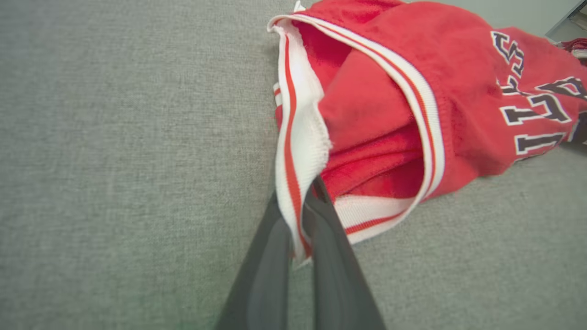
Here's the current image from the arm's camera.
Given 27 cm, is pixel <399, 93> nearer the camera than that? Yes
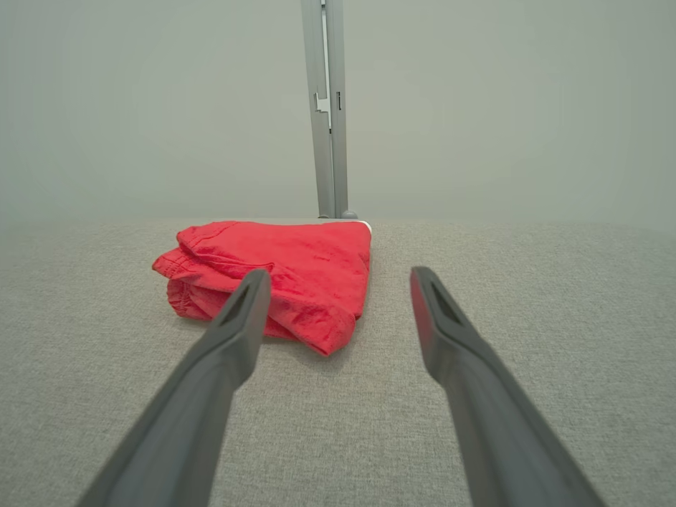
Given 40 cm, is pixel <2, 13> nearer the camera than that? No
